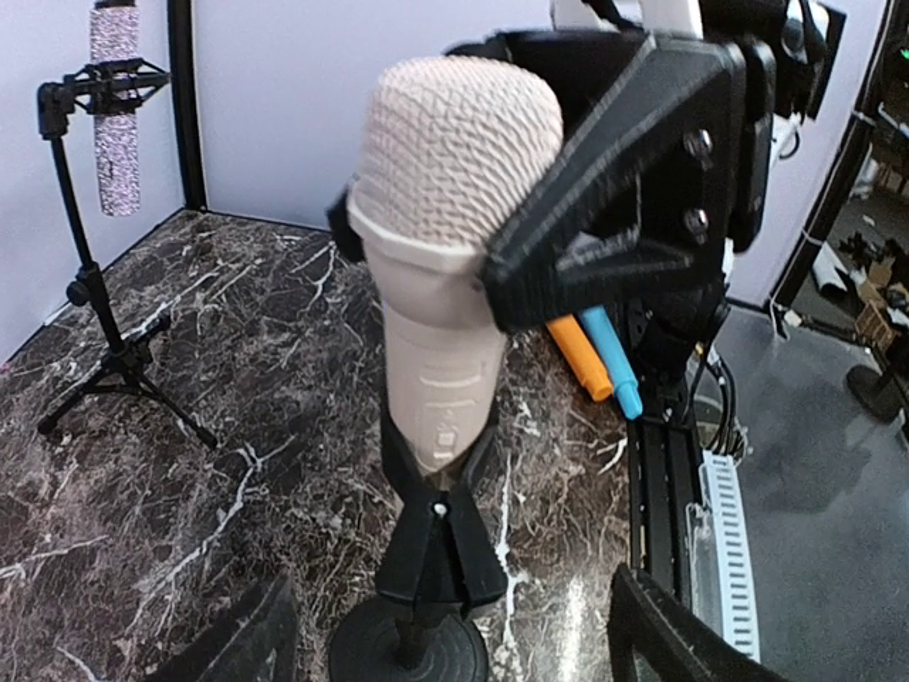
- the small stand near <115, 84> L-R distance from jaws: Left: 24.7 centimetres
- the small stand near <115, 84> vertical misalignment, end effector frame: Up: 15.3 centimetres
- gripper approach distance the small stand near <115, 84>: 26.1 centimetres
